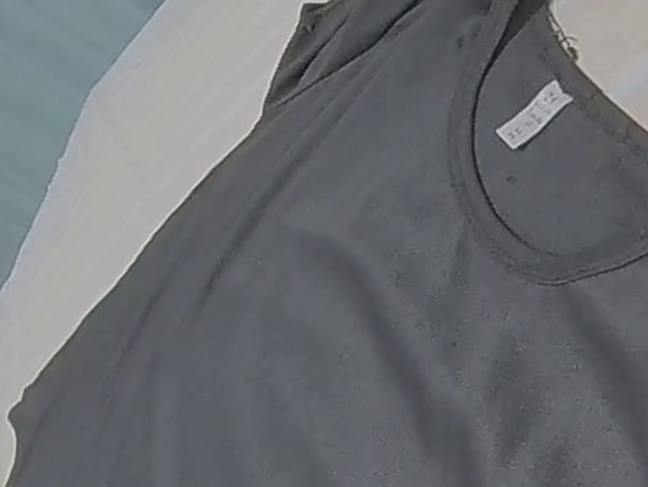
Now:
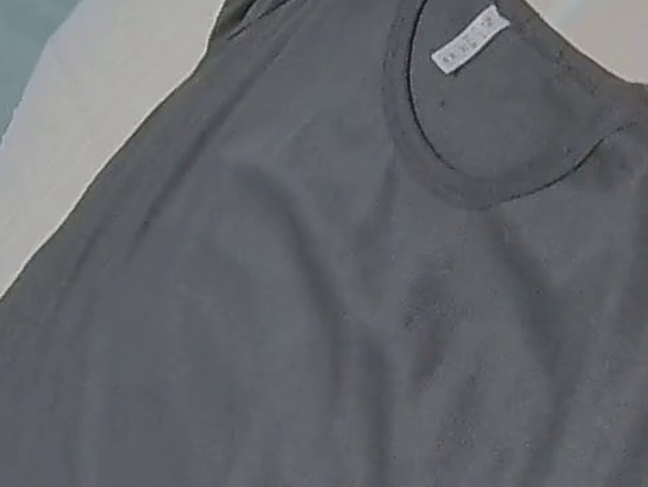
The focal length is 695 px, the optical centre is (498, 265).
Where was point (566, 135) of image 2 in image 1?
[640, 216]
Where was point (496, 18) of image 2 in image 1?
[559, 94]
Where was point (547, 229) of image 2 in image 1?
[628, 308]
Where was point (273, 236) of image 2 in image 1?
[347, 305]
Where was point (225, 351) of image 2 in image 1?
[303, 419]
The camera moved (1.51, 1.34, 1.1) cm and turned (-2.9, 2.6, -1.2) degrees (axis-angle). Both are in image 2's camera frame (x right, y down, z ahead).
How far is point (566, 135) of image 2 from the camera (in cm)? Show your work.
Same point in image 1: (640, 216)
Lens distortion: small
Corrected for the turn = (640, 216) rotated by (2.9, -2.6, 1.2) degrees = (609, 184)
Shift in y = 184 − 135 = 49 px
Pixels from centre = 184 − 265 = -81 px
Depth = (focal length × move down − pixels from centre × move ahead) ÷ shift = (695 × 1.34 − (-81) × 1.1) ÷ 49 = (931.3 − (-89.1)) ÷ 49 = 1020.4 ÷ 49 = 20.8 cm
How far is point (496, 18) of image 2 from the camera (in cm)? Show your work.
Same point in image 1: (559, 94)
Lens distortion: too large to triangulate
Depth ≈ 26.3 cm
